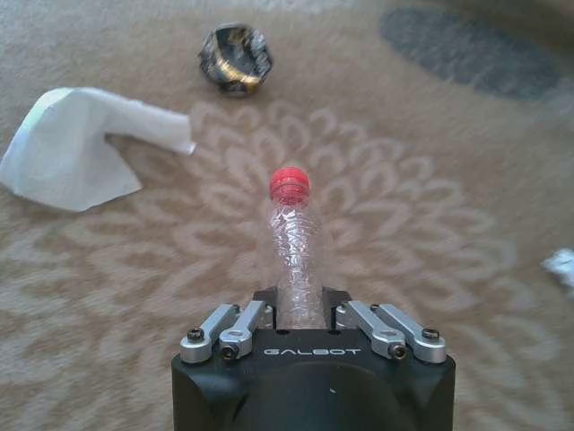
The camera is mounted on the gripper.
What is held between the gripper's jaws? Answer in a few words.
A clear plastic bottle
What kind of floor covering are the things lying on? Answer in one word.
Carpet
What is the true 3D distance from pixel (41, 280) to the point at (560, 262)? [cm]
44.2cm
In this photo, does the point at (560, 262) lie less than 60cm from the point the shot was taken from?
Yes
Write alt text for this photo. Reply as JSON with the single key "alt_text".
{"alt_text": "A black robot gripper at a clear bottle with a red cap, above a patterned beige floor scattered with a white tissue and crumpled litter."}
